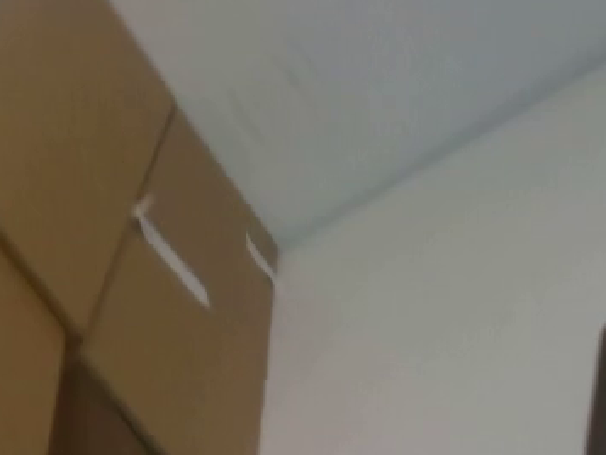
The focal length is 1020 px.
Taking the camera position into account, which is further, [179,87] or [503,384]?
[179,87]

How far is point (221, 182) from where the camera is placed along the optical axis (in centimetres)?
82.0

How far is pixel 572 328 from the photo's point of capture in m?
0.535

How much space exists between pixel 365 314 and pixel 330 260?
0.380ft

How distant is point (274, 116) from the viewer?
0.822 meters

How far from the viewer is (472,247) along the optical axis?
0.672m

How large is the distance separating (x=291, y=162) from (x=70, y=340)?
0.376 metres

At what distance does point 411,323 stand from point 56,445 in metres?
0.234

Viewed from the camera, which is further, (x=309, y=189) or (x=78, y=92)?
(x=309, y=189)

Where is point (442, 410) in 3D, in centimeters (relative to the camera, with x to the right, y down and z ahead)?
(7.3, 9.6, 54.6)

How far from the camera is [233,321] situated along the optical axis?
0.691m

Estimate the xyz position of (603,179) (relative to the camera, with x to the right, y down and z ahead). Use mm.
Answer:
(186, -30, 645)

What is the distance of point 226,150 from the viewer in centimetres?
83.5

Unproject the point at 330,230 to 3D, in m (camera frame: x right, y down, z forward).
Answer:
(0.022, 0.002, 0.847)

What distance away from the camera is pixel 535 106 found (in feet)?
2.649

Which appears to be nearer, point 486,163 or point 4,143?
point 4,143

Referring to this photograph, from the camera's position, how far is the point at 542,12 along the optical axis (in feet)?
2.578

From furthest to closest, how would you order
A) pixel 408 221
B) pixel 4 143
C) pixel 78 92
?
pixel 408 221, pixel 78 92, pixel 4 143

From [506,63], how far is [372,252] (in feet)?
0.613

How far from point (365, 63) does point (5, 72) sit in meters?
0.325

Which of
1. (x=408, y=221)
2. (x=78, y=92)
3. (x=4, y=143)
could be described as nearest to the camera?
(x=4, y=143)

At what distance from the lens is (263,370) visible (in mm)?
697

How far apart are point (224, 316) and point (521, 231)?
0.201 metres
